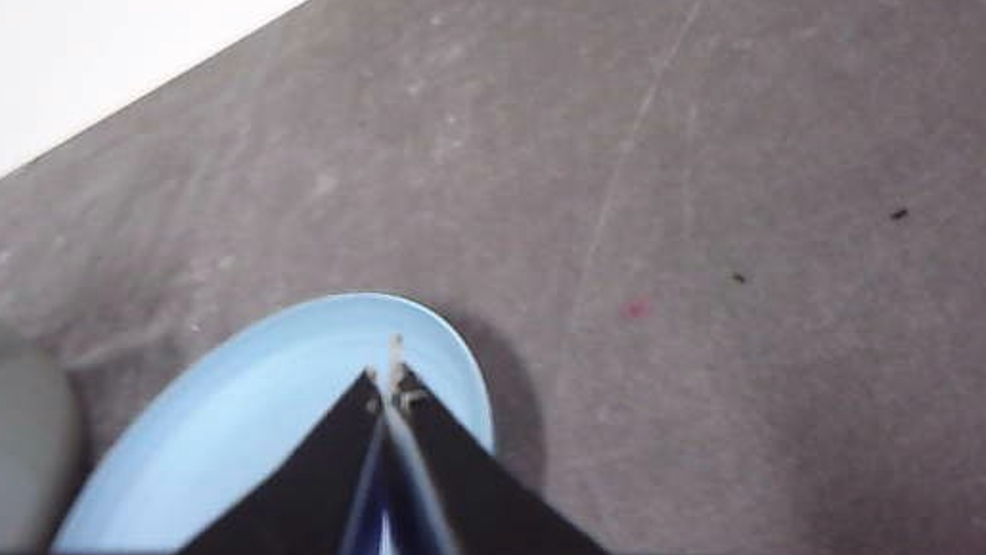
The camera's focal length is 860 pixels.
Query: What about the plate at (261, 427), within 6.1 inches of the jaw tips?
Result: no
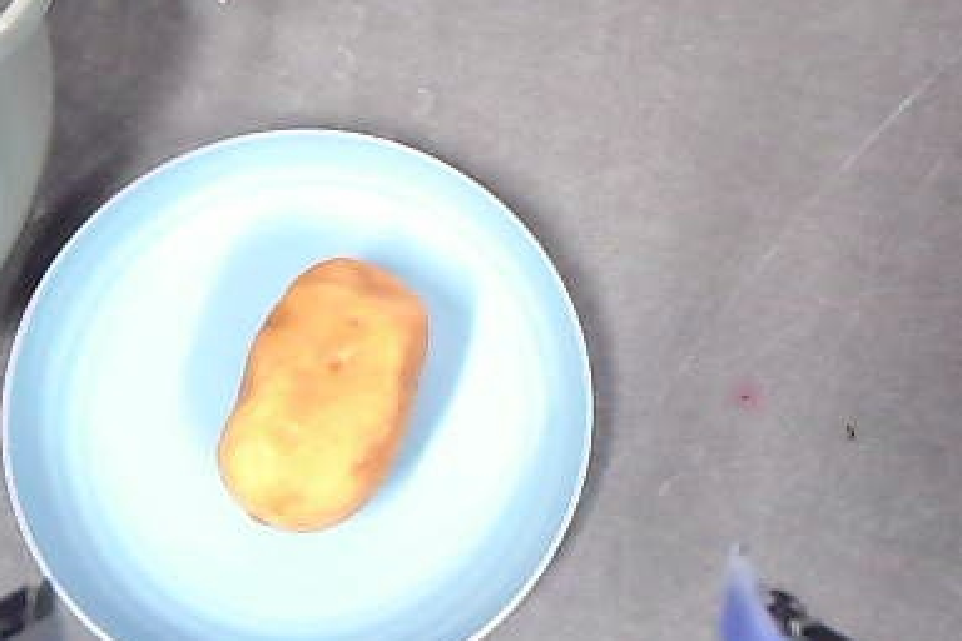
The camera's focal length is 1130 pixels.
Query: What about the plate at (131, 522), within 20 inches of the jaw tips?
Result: yes
